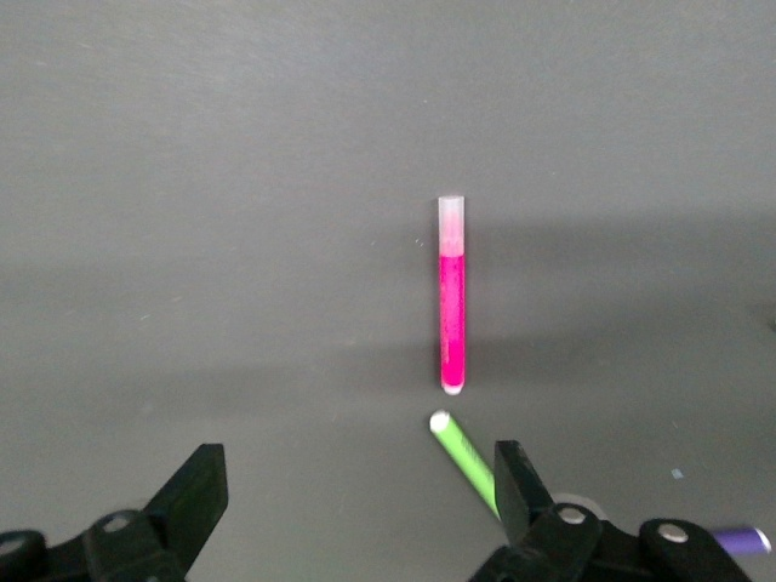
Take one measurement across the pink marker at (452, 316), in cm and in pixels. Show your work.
Actual size ≈ 13.7 cm
Edge pixels: (452, 197), (452, 394)
Apparent size = 394 - 197 = 197 px
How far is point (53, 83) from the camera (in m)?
0.272
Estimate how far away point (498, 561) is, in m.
0.084
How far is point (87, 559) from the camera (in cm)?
9.6
